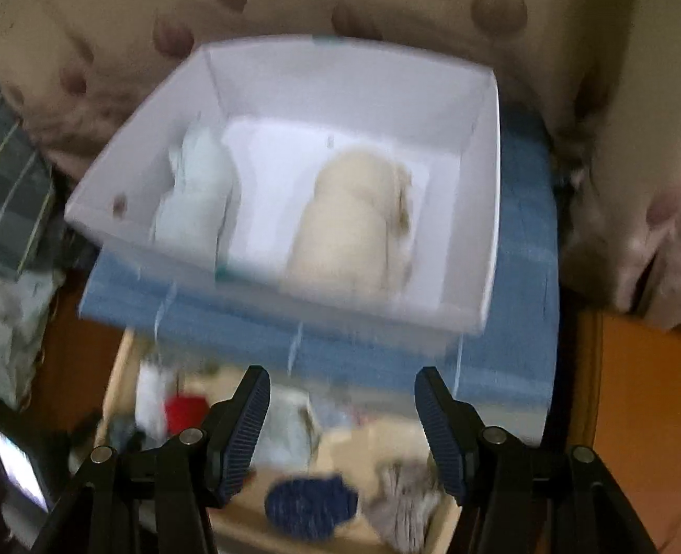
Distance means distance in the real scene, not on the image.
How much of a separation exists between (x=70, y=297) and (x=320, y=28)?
1045mm

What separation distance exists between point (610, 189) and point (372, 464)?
388 millimetres

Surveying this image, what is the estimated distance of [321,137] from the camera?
0.330 metres

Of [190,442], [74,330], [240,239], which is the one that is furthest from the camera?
[74,330]

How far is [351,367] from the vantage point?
23.2 cm

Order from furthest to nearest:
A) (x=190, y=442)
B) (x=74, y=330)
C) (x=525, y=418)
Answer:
(x=74, y=330) → (x=525, y=418) → (x=190, y=442)

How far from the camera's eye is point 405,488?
28.7 cm

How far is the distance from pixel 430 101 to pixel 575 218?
213 mm

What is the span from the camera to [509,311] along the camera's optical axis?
24.1 centimetres

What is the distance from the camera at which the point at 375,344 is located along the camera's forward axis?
0.233 meters

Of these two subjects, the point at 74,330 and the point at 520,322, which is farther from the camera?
the point at 74,330

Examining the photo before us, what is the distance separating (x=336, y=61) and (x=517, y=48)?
0.592 feet

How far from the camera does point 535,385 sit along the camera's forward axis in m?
0.212

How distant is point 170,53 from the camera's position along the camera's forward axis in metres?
0.354

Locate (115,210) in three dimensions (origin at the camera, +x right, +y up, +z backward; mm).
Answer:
(-196, 60, -227)

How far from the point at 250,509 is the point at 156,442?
13.7cm

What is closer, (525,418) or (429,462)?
(525,418)

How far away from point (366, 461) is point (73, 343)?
0.927 meters

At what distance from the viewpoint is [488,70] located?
0.889 feet

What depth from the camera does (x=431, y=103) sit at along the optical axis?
10.32 inches

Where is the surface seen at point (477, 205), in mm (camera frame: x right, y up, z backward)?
(90, 48, -197)

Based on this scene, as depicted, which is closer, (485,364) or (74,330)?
(485,364)

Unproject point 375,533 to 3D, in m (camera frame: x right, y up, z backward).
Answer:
(0.040, -0.295, -0.284)
